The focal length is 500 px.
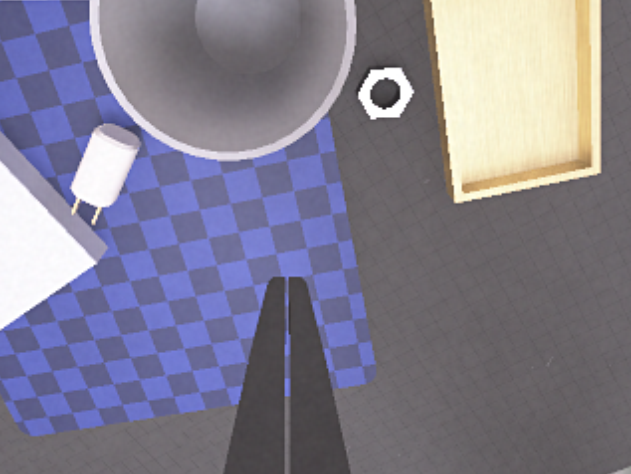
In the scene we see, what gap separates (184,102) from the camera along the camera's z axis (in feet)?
0.659

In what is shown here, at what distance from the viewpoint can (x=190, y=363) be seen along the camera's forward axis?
35.3 cm

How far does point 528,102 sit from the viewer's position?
11.12 inches

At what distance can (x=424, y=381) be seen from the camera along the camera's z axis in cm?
37.1

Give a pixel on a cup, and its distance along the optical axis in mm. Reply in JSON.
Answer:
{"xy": [221, 18], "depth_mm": 251}

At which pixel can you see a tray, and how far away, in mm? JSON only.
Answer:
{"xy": [518, 76], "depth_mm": 276}

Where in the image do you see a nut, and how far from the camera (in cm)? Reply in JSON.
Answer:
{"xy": [395, 100], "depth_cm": 27.4}

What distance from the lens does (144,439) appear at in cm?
38.6

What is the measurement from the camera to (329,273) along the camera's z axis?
326 millimetres

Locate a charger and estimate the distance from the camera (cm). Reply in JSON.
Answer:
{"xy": [104, 166], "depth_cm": 26.1}

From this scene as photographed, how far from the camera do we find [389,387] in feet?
1.221

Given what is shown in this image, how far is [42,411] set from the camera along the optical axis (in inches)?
14.47
